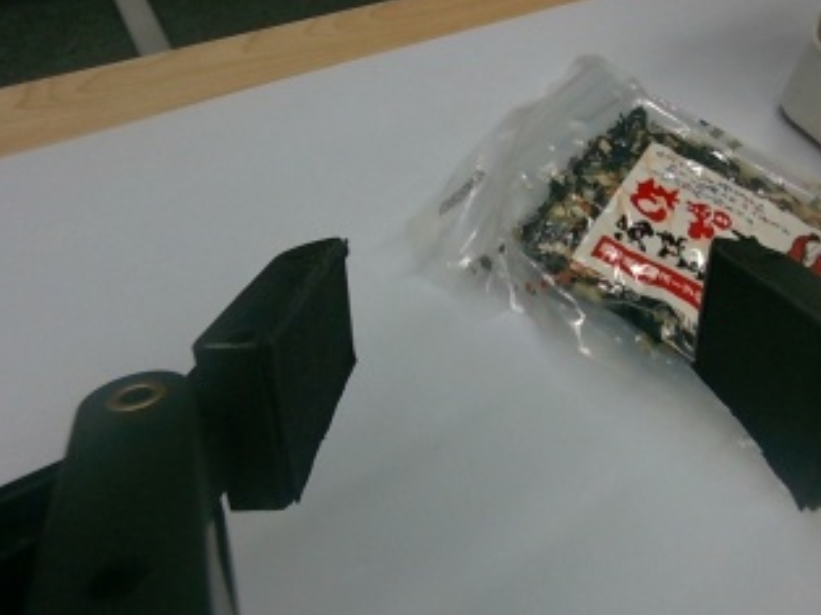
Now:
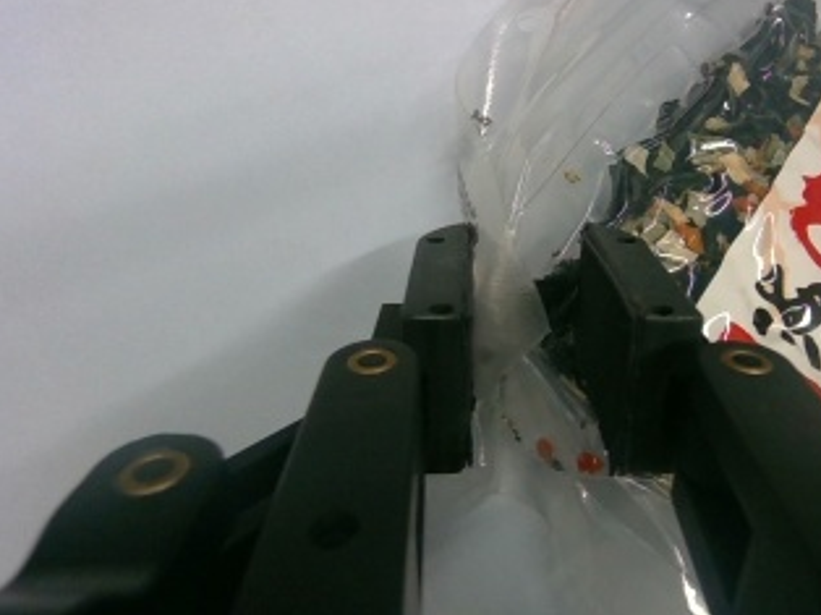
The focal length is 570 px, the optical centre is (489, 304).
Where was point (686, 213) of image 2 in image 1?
[583, 198]
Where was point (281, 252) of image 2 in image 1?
[419, 228]
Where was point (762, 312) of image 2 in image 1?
[618, 233]
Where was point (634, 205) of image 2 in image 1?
[558, 195]
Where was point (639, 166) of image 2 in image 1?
[560, 182]
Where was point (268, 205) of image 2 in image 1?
[411, 212]
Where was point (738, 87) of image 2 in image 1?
[605, 149]
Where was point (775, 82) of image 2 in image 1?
[624, 145]
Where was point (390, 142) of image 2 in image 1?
[456, 186]
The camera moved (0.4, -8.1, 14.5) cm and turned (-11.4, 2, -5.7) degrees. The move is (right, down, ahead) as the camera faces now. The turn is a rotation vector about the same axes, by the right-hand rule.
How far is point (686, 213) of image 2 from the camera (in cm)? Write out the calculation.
Same point in image 1: (583, 198)
Lens distortion: small
Without the rotation = (583, 198) rotated by (11.4, -2, 5.7) degrees = (584, 85)
Shift in y = 85 - 213 = -128 px
Pixels from centre = 85 - 304 = -219 px
Depth = (focal length × move down - pixels from centre × move ahead) / shift = (570 × (-8.1) - (-219) × 14.5) / (-128) = (-4617 - (-3175.5)) / (-128) = -1441.5 / (-128) = 11.3 cm
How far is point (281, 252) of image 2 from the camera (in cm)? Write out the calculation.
Same point in image 1: (419, 228)
Lens distortion: small
Without the rotation = (419, 228) rotated by (11.4, -2, 5.7) degrees = (409, 99)
Shift in y = 99 - 252 = -153 px
Pixels from centre = 99 - 304 = -205 px
Depth = (focal length × move down - pixels from centre × move ahead) / shift = (570 × (-8.1) - (-205) × 14.5) / (-153) = (-4617 - (-2972.5)) / (-153) = -1644.5 / (-153) = 10.7 cm
